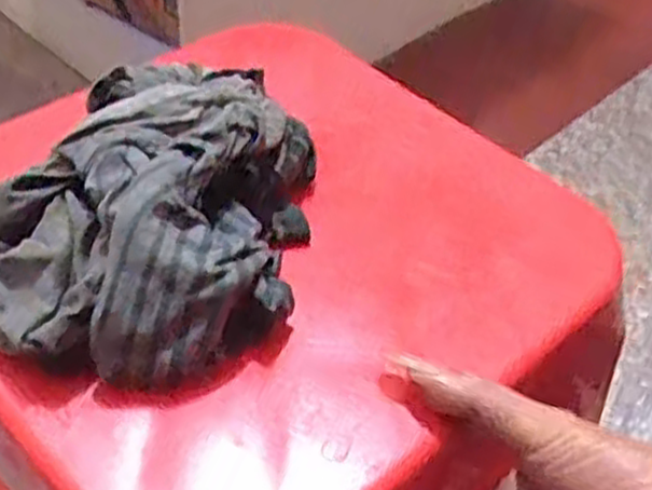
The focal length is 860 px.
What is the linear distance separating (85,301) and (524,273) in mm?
208

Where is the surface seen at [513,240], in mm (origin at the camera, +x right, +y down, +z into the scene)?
(95, -2, 435)

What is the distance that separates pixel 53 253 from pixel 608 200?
0.969m

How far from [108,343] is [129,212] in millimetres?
54

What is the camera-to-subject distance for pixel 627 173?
3.981ft

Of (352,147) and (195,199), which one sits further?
(352,147)

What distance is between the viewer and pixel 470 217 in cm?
44.6

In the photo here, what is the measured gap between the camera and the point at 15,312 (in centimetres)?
35.2

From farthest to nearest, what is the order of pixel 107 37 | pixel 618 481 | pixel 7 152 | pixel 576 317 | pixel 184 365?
1. pixel 107 37
2. pixel 7 152
3. pixel 576 317
4. pixel 184 365
5. pixel 618 481

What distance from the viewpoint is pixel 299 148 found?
0.440 meters

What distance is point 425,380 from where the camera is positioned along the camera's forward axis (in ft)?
1.167

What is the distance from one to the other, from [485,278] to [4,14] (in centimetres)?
117.2

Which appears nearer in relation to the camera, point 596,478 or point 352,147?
point 596,478

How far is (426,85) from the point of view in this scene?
2.102 meters

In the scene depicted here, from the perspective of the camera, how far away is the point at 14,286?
0.362m

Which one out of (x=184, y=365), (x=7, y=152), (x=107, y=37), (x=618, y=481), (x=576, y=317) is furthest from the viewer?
(x=107, y=37)

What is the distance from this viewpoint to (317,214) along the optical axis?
445mm

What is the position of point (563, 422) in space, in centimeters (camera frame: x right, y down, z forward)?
(9.3, 6.9, 33.8)

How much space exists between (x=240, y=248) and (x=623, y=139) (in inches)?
39.06

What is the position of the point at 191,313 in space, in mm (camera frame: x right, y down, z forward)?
(-55, 28, 350)

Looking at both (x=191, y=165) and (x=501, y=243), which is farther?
(x=501, y=243)

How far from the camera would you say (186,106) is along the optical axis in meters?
0.397

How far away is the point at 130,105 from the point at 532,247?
208mm
